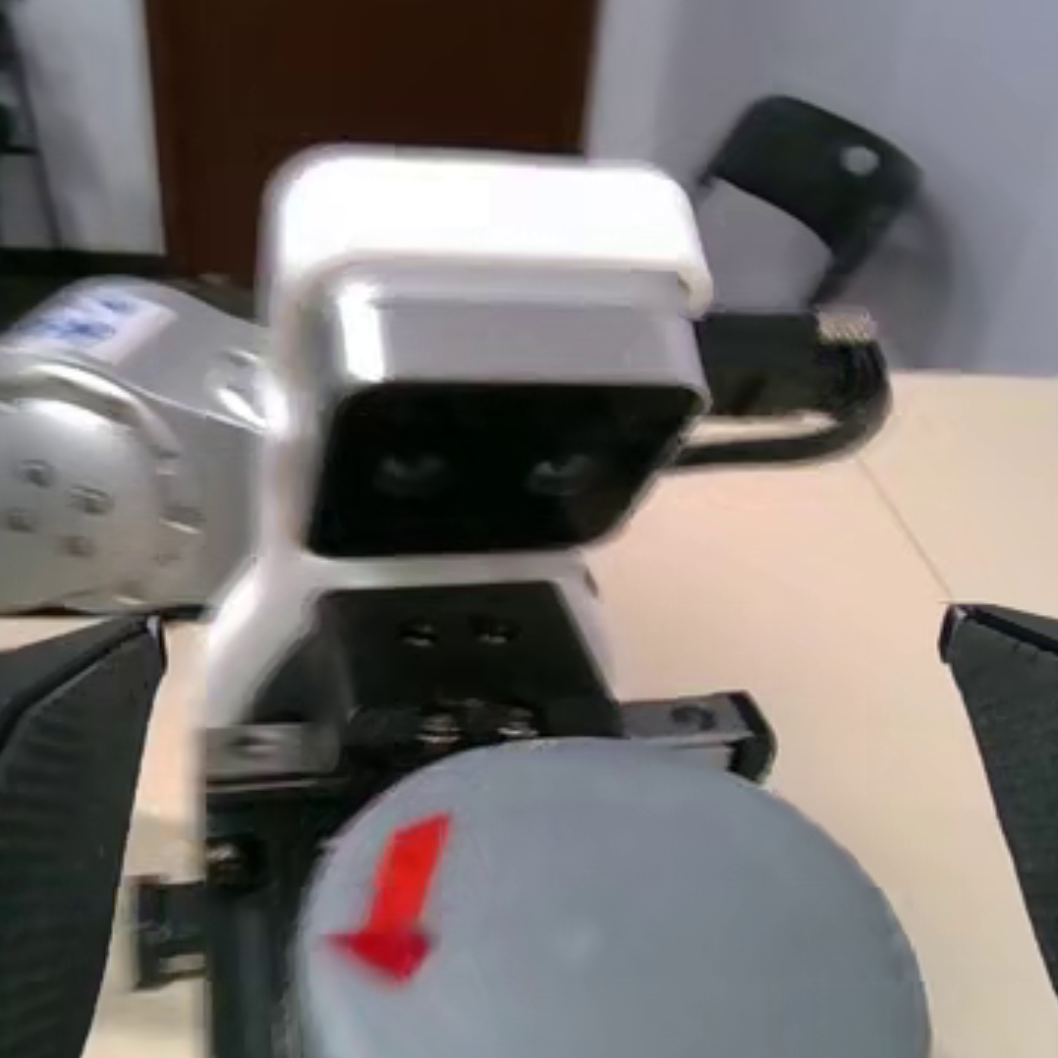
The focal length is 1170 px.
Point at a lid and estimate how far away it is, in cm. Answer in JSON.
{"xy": [599, 1012], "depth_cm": 7.6}
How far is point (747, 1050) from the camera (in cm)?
7.6
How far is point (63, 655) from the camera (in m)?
0.086
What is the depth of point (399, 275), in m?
0.119
